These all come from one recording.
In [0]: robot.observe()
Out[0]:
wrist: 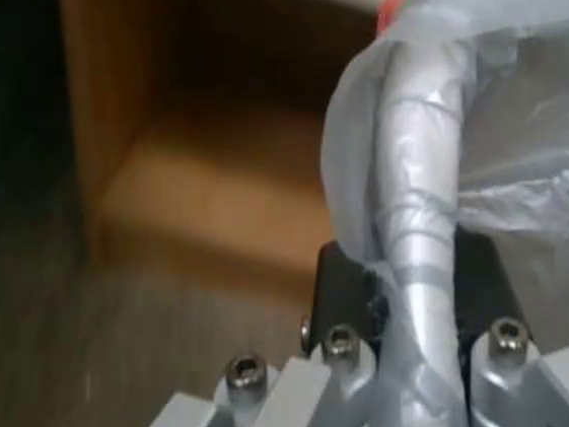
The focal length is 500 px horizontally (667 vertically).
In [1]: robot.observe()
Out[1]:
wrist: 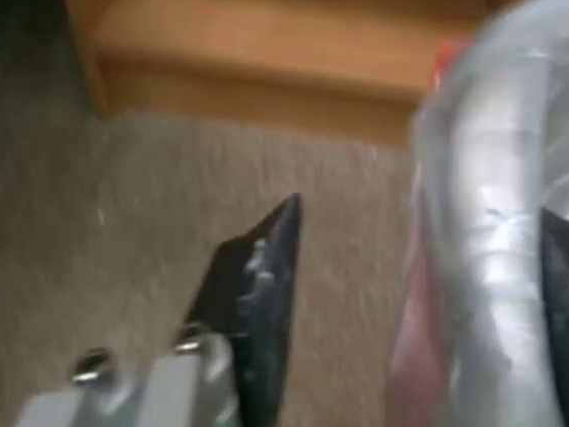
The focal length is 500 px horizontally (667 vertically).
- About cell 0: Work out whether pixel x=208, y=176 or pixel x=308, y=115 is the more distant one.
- Pixel x=308, y=115
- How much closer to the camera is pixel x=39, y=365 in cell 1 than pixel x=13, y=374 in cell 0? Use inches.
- 3.1 inches
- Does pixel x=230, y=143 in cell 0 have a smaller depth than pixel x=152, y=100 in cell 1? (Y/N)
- N
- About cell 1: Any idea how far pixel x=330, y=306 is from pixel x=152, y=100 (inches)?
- Approximately 9.2 inches
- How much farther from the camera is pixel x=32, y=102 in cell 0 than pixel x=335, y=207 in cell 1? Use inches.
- 6.2 inches
